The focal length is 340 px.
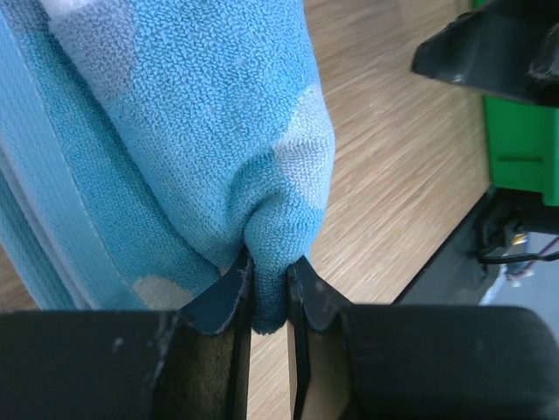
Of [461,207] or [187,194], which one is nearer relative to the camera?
[187,194]

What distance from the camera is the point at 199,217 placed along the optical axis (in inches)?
4.79

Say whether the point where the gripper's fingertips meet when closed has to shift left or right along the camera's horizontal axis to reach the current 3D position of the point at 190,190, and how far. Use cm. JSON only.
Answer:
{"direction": "left", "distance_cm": 2.8}

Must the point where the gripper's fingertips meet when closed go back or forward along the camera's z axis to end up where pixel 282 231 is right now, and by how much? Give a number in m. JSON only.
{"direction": "back", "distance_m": 0.031}

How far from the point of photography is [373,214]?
0.24 meters

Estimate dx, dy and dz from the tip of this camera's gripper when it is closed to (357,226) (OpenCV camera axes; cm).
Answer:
(5.5, -0.9, 7.8)

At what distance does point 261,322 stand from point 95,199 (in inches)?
2.85

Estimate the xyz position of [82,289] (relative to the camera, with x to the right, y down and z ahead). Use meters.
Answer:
(-0.067, 0.026, 0.115)

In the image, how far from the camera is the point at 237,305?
8.4 cm

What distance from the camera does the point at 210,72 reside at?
4.63 inches

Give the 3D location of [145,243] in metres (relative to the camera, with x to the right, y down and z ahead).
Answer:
(-0.049, 0.012, 0.125)

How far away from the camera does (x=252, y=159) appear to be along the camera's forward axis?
0.12 meters

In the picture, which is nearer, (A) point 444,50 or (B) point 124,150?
(B) point 124,150

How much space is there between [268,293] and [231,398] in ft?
0.18

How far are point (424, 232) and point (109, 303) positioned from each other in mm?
247

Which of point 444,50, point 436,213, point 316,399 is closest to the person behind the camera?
point 316,399

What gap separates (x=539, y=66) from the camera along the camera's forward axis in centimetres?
17.1

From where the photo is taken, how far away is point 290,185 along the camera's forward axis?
0.12 metres

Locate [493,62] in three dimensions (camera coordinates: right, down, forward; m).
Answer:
(0.108, -0.076, 0.172)

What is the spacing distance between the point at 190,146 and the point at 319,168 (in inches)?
1.83

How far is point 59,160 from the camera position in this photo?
10.9 cm

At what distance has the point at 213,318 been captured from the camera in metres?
0.07

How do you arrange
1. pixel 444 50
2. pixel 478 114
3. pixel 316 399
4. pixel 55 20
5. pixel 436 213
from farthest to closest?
pixel 478 114 → pixel 436 213 → pixel 444 50 → pixel 55 20 → pixel 316 399

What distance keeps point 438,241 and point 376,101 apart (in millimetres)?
148

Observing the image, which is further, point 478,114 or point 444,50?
point 478,114

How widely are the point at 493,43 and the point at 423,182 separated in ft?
0.40

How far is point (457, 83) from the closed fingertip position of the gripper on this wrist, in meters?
0.13
